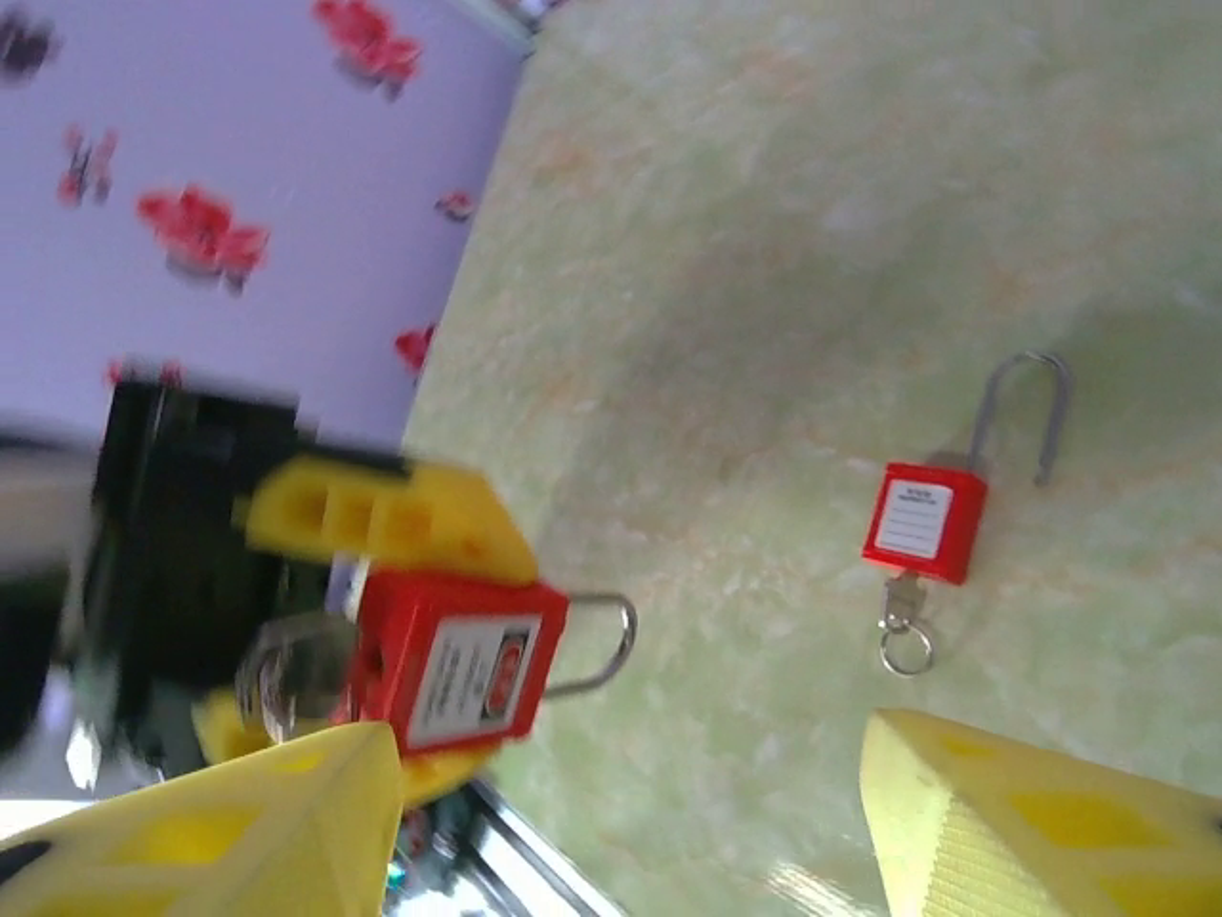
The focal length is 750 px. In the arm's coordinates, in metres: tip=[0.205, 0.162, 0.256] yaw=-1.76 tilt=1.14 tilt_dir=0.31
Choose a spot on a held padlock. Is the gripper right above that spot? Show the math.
Held padlock: at (461, 660)
Where the gripper would land: (1178, 804)
Error right in the image: about -0.066 m
Error up in the image: about 0.026 m
Image right, in the arm's axes = (cos(yaw), sin(yaw)) = (cos(-1.76), sin(-1.76)) = (-0.188, -0.982)
Image up, in the arm's axes = (-sin(yaw), cos(yaw)) = (0.982, -0.188)
Move = error right * image right + error up * image up = -0.066 * (-0.188, -0.982) + 0.026 * (0.982, -0.188) = (0.038, 0.060) m
Goal = tip + move = (0.205, 0.162) + (0.038, 0.060) = (0.243, 0.222) m
Distance to move = sqrt(0.038^2 + 0.060^2) = 0.071 m
Lined up (within 0.02 m)? 0.071 >= 0.02, so no
